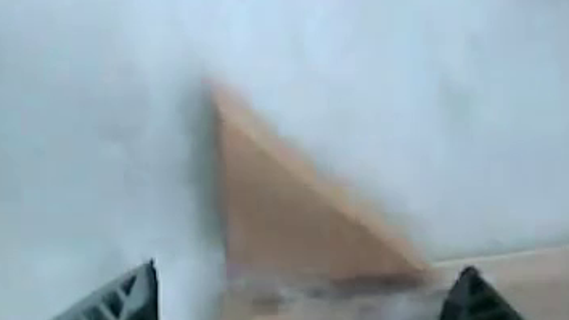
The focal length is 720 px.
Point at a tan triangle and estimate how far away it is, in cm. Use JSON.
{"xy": [291, 224], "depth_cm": 12.9}
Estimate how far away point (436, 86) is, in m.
0.118
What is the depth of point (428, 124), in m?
0.121
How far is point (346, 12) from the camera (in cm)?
11.3
